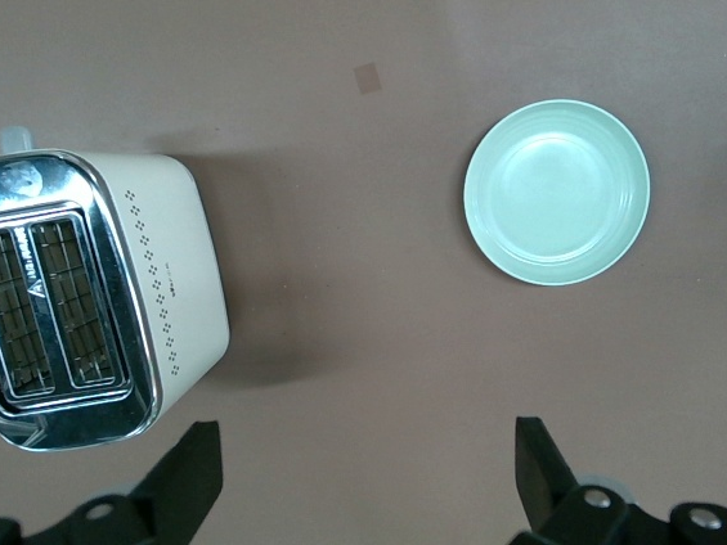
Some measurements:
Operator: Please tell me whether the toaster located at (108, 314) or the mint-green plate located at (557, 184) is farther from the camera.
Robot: mint-green plate
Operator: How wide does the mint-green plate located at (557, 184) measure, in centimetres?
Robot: 19.8
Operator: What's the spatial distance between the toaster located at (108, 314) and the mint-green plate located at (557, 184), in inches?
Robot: 17.7
